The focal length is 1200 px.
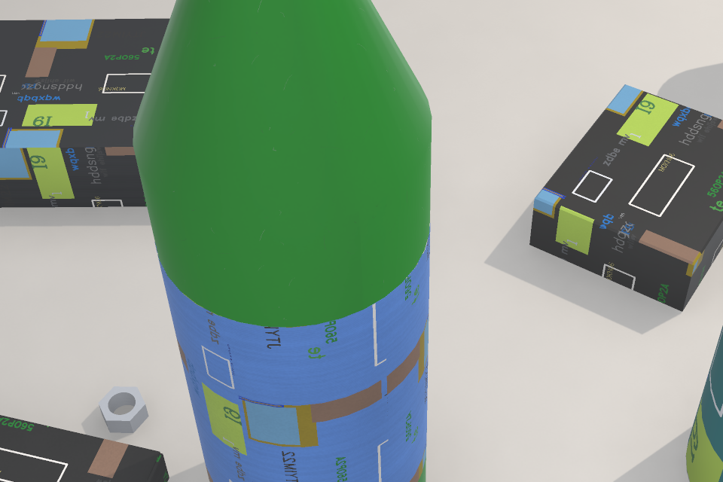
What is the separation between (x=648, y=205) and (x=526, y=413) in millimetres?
104

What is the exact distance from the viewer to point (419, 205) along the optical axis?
30.5cm

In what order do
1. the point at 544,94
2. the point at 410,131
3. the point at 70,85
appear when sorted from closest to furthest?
the point at 410,131, the point at 70,85, the point at 544,94

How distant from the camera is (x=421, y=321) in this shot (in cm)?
34.2

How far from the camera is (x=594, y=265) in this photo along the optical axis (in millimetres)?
510

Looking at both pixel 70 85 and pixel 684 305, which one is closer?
pixel 684 305

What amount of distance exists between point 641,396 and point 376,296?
198 mm

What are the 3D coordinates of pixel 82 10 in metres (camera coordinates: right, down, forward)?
(-0.152, -0.126, 0.655)

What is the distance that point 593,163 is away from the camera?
1.697 feet

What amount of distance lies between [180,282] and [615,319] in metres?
0.240

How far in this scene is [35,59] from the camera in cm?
56.5

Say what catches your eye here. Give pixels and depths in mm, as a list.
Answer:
- nut (118, 401): 471 mm

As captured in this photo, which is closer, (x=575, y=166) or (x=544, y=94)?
(x=575, y=166)

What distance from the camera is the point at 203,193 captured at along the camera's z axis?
28.0 centimetres

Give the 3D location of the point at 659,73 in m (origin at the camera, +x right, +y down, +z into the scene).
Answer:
(0.150, -0.084, 0.604)

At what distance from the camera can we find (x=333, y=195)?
279 millimetres

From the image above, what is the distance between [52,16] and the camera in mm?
653

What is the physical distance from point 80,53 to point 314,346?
30.5 cm
